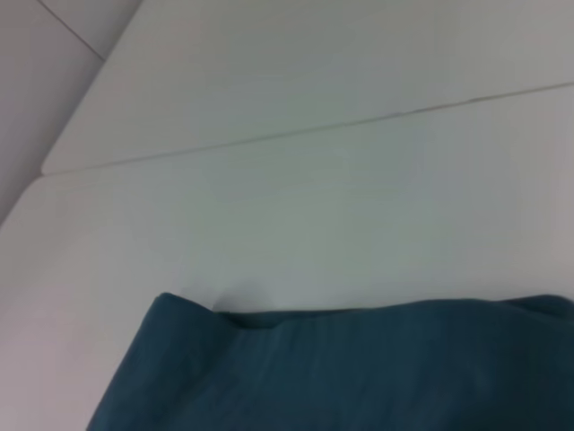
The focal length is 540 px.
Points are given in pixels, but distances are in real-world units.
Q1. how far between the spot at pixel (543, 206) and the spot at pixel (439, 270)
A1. About 6.0cm.

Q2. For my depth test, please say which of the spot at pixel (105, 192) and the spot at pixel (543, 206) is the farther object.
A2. The spot at pixel (105, 192).

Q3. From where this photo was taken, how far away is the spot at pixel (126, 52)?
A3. About 78.3cm.

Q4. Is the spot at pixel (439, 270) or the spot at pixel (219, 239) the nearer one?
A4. The spot at pixel (439, 270).

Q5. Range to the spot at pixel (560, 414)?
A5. About 19.1cm.

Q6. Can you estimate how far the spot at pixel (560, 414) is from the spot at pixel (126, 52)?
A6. About 74.3cm.

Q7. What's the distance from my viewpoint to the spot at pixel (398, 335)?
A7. About 24.6cm.

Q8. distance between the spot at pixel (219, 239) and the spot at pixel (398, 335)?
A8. About 20.1cm.

